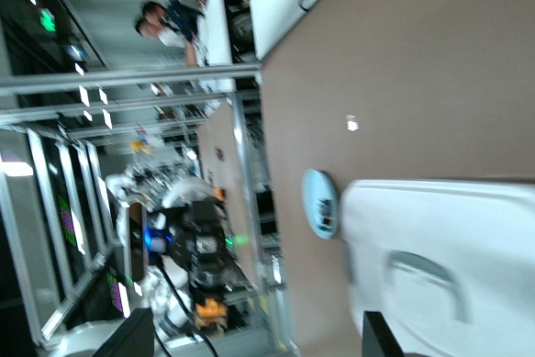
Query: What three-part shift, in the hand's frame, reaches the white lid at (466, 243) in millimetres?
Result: right: 156 millimetres, up: 3 millimetres and forward: 116 millimetres
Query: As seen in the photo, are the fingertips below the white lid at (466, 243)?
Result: yes
